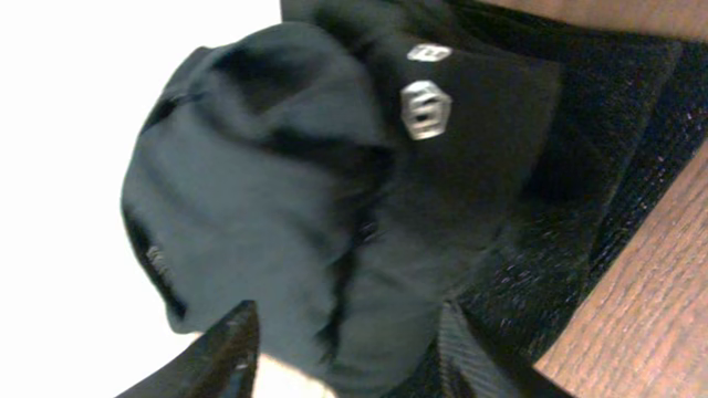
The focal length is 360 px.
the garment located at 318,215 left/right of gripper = left
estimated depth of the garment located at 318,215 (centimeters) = 15.4
